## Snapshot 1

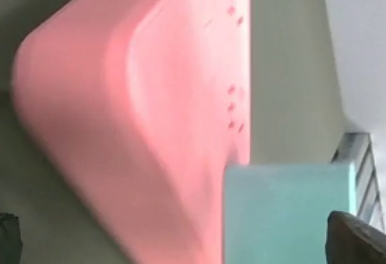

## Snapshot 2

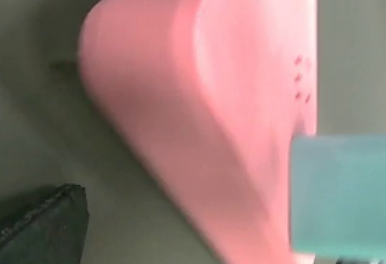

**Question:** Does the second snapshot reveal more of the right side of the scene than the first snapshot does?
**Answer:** No.

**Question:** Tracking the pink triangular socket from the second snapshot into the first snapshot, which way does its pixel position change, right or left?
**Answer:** Left.

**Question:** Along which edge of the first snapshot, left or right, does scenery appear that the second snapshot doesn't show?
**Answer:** Right.

